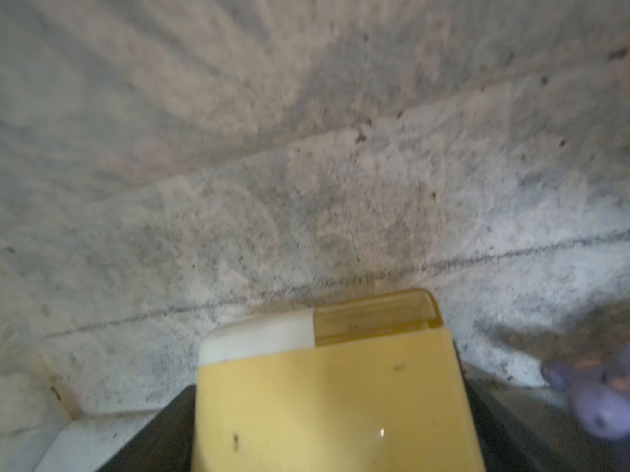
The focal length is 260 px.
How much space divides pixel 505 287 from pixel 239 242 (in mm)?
103

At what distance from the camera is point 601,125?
0.087 metres

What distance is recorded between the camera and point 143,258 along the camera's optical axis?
113mm

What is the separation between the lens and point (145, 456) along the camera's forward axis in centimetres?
6.6

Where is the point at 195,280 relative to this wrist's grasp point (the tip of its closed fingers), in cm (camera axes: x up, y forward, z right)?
(3.4, 1.9, -5.3)

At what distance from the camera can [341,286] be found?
0.108 metres

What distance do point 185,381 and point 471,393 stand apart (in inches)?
4.70

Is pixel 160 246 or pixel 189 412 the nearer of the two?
pixel 189 412

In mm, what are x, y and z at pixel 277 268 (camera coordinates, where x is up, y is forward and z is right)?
(-13, 109, -16)

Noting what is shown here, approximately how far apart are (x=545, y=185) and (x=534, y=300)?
0.039m

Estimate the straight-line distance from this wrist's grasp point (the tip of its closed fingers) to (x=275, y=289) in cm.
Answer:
3.9

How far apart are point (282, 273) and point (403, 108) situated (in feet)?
0.234

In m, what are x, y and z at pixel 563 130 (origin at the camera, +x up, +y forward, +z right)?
(0.031, 0.089, 0.078)

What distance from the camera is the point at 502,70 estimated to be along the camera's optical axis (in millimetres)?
86

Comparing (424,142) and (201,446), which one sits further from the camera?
(424,142)

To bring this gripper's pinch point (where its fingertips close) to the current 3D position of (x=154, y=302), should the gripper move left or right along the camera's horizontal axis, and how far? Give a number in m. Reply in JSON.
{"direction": "left", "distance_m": 0.074}

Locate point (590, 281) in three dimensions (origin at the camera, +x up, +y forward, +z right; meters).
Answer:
(-0.015, 0.099, 0.097)

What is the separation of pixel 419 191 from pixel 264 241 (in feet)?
0.200

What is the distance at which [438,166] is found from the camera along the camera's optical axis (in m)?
0.095

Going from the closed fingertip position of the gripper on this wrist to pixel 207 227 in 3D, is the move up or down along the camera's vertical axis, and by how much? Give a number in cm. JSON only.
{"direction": "up", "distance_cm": 5.5}

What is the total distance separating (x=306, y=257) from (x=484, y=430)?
0.072m

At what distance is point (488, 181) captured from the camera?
94 mm

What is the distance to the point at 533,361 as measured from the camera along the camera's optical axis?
0.356 ft

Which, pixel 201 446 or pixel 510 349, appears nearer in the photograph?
pixel 201 446

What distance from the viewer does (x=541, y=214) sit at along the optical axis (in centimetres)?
9.5
